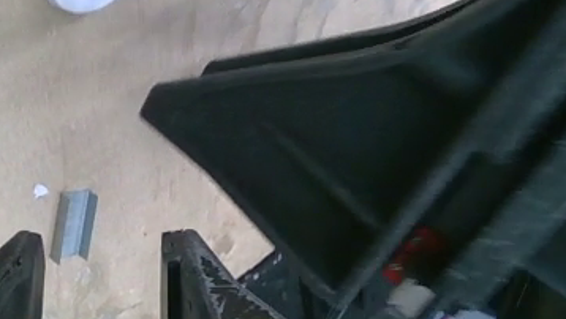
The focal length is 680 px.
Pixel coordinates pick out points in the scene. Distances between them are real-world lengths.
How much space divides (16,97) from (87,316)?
9.9cm

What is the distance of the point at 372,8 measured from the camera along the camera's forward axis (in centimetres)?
35.2

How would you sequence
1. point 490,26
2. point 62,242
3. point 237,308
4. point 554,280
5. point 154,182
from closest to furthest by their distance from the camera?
point 237,308
point 490,26
point 554,280
point 62,242
point 154,182

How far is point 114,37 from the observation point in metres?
0.232

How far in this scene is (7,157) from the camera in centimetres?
21.1

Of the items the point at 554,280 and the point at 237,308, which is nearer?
the point at 237,308

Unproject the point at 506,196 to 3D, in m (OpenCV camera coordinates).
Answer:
(0.049, 0.008, 0.165)

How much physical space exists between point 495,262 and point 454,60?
0.154 ft

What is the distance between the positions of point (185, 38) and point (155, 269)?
9.8cm

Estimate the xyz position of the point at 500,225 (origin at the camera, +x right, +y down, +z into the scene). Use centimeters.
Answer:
(4.7, 1.4, 16.3)

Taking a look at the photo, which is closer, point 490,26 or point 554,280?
point 490,26

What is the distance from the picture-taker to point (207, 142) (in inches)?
7.60

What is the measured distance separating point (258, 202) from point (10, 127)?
0.281 ft

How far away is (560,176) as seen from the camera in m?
0.157

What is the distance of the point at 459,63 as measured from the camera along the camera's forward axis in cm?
15.8

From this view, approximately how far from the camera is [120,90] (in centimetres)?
24.1

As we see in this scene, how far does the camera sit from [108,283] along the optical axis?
0.868 ft

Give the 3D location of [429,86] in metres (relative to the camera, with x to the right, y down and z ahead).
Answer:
(0.032, -0.017, 0.164)

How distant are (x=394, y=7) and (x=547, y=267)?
0.712 ft

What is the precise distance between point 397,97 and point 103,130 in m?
0.116

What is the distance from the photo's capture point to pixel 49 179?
8.95 inches

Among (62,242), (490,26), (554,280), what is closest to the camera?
(490,26)
